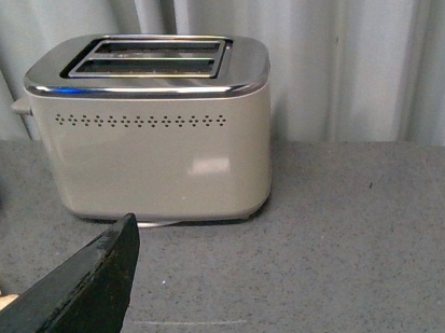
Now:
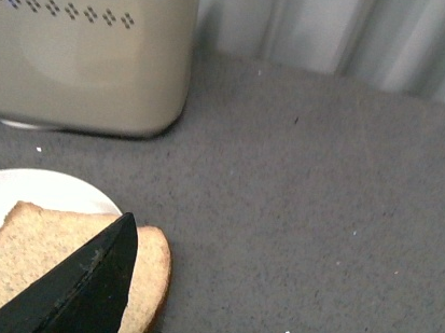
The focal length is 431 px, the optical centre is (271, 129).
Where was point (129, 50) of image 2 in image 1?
[224, 143]
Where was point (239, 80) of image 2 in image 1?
[313, 160]
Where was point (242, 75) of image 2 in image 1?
[315, 156]
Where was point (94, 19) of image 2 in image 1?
[196, 124]
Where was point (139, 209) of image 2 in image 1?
[250, 278]
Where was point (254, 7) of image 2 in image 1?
[313, 97]
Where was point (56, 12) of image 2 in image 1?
[168, 124]
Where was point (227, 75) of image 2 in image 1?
[302, 159]
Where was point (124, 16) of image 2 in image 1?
[218, 117]
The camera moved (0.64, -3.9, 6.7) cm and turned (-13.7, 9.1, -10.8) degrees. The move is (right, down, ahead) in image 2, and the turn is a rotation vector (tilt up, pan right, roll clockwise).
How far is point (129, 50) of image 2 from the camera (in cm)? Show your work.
Same point in image 1: (224, 143)
Lens distortion: small
Without the rotation = (224, 143) rotated by (13.7, -9.1, 10.8) degrees = (159, 21)
Shift in x = 159 − 129 = 30 px
Pixels from centre = 159 − 271 = -112 px
Depth = (focal length × move right − pixels from centre × move ahead) ÷ shift = (431 × 0.64 − (-112) × 6.7) ÷ 30 = (275.84 − (-750.4)) ÷ 30 = 1026.24 ÷ 30 = 34.2 cm
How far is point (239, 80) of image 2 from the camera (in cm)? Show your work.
Same point in image 1: (313, 160)
Lens distortion: small
Without the rotation = (313, 160) rotated by (13.7, -9.1, 10.8) degrees = (248, 58)
Shift in y = 58 − 80 = -22 px
Pixels from centre = 58 − 129 = -71 px
Depth = (focal length × move down − pixels from centre × move ahead) ÷ shift = (431 × (-3.9) − (-71) × 6.7) ÷ (-22) = (-1680.9 − (-475.7)) ÷ (-22) = -1205.2 ÷ (-22) = 54.8 cm
